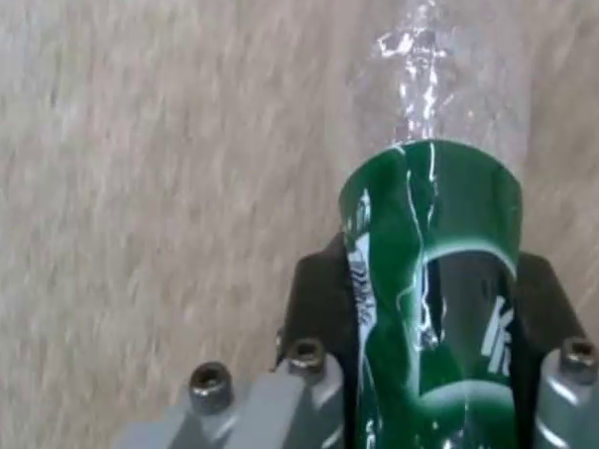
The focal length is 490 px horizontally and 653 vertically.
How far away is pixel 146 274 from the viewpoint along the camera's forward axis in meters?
0.179

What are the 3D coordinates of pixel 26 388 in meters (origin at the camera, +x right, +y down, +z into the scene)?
(-0.092, 0.042, 0.177)

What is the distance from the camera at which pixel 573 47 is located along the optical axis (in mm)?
166

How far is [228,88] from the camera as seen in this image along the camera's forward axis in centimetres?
19.4

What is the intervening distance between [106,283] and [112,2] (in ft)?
0.305

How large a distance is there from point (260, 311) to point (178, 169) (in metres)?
0.054

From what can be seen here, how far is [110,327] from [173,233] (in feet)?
0.104

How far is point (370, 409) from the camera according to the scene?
92 mm

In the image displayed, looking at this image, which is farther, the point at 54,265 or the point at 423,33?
the point at 54,265

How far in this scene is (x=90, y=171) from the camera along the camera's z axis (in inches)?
7.73

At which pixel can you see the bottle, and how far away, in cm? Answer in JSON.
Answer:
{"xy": [435, 336], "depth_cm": 9.0}

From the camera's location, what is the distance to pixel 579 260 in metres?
0.146

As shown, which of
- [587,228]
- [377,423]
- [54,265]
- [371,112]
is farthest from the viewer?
[54,265]

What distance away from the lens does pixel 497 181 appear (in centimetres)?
10.3

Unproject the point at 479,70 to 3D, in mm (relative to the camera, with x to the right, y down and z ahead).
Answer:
(46, -29, 119)

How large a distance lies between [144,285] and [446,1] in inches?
4.82

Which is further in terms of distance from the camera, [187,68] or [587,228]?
[187,68]

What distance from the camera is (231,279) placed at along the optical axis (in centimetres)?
17.1
